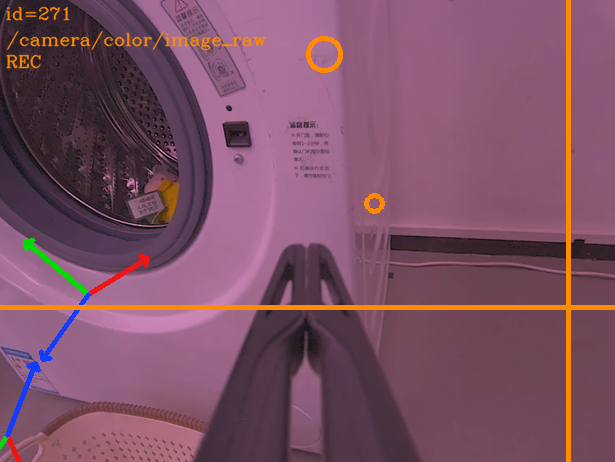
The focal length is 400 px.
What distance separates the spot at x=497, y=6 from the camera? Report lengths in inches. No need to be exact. It's 26 inches away.
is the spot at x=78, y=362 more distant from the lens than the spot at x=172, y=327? Yes
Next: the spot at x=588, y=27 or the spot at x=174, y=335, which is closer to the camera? The spot at x=174, y=335 is the nearer one.
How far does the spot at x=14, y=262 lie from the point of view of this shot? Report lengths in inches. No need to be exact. Roughly 20 inches.
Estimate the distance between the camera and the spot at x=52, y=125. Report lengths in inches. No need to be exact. About 21 inches.
